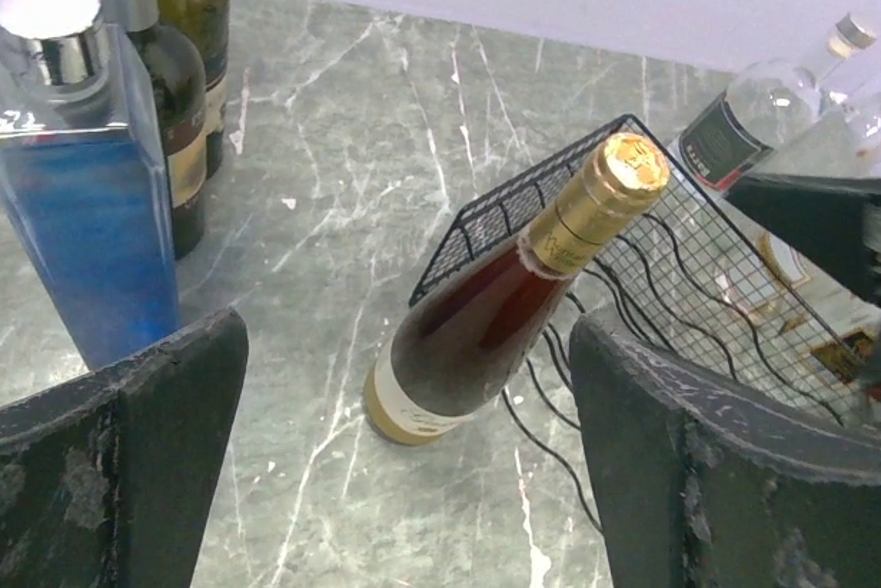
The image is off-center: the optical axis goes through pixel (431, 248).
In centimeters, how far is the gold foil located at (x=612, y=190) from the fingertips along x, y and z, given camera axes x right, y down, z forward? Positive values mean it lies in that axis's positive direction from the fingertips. (7.1, -3.8, 7.1)
